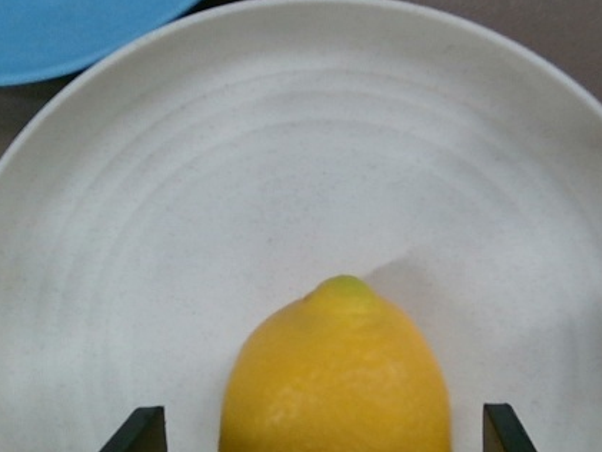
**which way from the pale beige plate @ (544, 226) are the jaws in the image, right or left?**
Left.

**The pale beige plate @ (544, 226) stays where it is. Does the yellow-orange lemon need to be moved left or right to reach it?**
Right.

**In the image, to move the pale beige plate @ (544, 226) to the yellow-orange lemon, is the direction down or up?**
Down.

